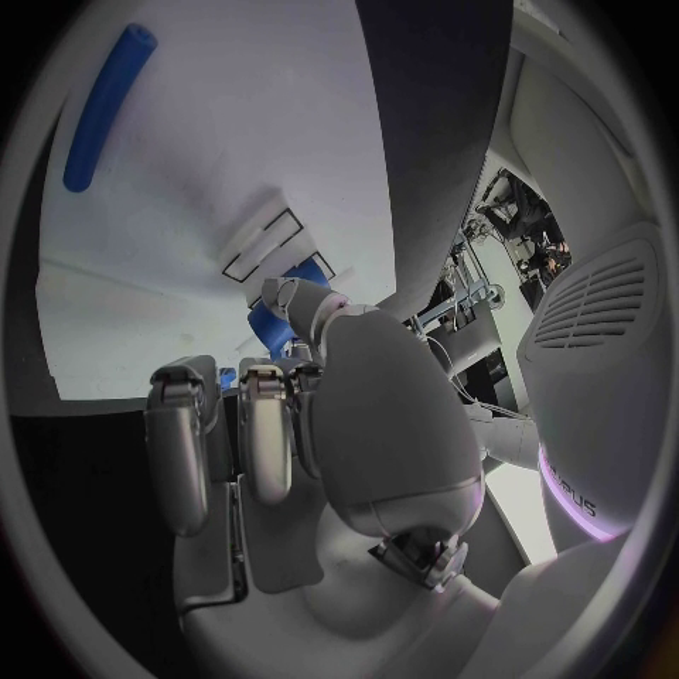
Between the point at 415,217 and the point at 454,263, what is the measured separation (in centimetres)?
150.5

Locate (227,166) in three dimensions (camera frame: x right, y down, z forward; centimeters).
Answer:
(-5.0, -6.4, 6.6)

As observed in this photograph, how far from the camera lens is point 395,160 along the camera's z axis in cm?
10.4

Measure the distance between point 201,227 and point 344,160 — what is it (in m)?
0.09

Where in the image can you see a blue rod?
[106, 106]

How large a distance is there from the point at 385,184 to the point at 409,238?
0.10m

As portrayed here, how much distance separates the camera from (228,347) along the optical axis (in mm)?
218

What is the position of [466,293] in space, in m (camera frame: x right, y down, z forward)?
(1.013, -0.284, 1.249)

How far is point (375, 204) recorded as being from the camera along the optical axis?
0.13 m

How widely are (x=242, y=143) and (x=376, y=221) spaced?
0.12 meters

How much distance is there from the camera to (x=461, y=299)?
4.100 feet

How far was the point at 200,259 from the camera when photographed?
3.90 inches

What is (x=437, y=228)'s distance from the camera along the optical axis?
0.20 metres

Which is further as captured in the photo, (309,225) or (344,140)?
(309,225)

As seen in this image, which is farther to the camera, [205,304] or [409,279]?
[409,279]

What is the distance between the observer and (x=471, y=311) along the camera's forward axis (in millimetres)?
1297

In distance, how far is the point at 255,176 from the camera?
0.08 m

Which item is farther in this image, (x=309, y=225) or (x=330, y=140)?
(x=309, y=225)
